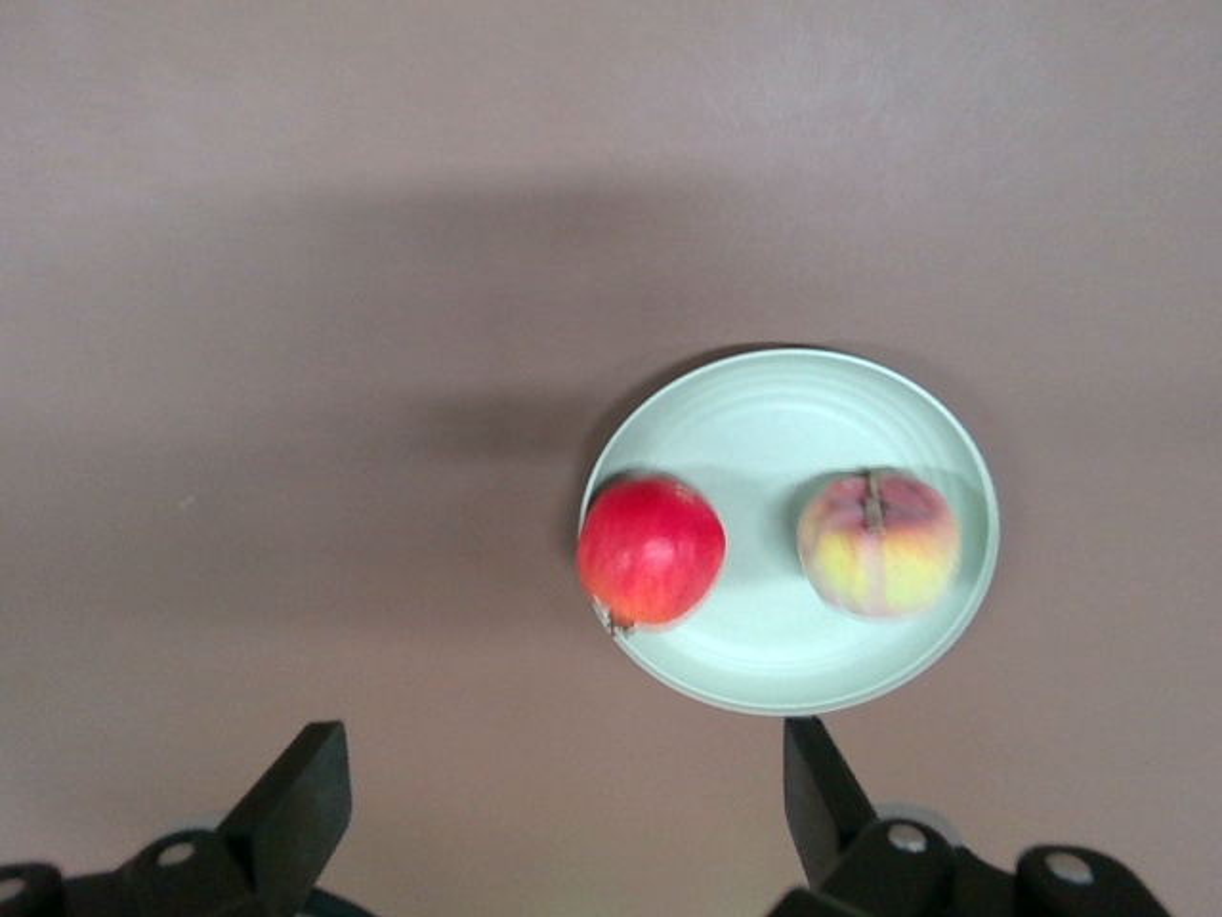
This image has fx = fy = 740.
Q1. Coming at the peach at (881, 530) from the side opposite the round red pomegranate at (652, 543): is that the right or left in the camera image?
A1. Right

Q2. If you edit the photo so the round red pomegranate and the peach trade places, would the round red pomegranate then be on the right or left of the peach?
A2. Right

